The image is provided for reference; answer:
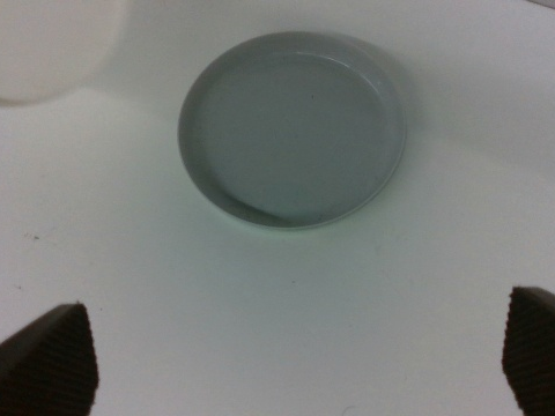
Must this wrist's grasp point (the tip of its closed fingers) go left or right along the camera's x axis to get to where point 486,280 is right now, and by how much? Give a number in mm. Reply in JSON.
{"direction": "right", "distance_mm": 148}

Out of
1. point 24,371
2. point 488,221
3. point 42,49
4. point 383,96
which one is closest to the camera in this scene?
point 24,371

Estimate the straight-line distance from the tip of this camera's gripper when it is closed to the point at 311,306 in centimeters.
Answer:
27.6

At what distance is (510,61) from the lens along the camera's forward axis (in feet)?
1.524

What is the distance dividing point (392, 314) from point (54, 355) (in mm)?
314

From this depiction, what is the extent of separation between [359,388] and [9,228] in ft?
1.009

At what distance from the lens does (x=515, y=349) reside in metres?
0.115

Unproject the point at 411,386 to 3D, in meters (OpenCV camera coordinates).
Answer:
(0.093, 0.124, 0.365)

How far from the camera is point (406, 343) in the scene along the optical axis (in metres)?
0.376

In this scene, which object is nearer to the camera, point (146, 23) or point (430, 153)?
point (430, 153)

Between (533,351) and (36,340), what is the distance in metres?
0.097

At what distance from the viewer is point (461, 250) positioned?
400 mm

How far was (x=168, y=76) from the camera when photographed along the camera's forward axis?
48.3 centimetres

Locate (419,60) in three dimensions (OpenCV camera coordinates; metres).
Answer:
(0.127, -0.132, 0.472)

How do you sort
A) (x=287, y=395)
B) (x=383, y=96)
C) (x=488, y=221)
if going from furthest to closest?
(x=383, y=96), (x=488, y=221), (x=287, y=395)

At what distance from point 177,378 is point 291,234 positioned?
0.451 ft

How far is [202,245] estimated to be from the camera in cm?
41.6

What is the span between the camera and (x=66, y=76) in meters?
0.487

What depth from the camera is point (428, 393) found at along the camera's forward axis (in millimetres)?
362

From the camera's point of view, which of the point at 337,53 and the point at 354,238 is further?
the point at 337,53

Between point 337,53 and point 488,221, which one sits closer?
point 488,221

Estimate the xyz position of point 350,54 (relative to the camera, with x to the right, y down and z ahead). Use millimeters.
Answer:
(66, -137, 471)

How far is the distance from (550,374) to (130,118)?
426 millimetres

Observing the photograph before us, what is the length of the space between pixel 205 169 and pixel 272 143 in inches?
2.38

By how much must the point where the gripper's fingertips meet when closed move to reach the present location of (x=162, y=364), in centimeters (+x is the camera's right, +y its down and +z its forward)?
(-9.0, 8.2, 26.3)

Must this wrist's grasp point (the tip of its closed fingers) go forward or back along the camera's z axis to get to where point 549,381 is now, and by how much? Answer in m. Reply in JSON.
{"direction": "back", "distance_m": 0.018}

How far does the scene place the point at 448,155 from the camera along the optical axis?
0.432m
